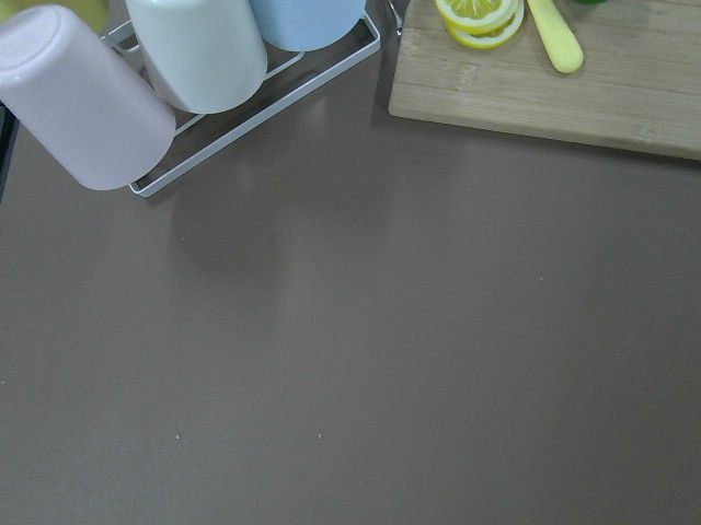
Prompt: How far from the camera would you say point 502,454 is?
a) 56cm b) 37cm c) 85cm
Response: b

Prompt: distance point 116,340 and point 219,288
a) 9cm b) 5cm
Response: a

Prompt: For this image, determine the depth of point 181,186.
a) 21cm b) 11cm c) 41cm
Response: c

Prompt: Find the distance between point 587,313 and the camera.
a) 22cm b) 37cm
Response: b

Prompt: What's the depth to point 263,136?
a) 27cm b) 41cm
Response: b

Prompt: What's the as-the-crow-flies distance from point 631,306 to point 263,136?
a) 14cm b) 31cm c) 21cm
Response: b

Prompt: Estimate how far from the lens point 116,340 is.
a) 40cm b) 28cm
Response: a

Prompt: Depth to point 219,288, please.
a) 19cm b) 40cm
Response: b

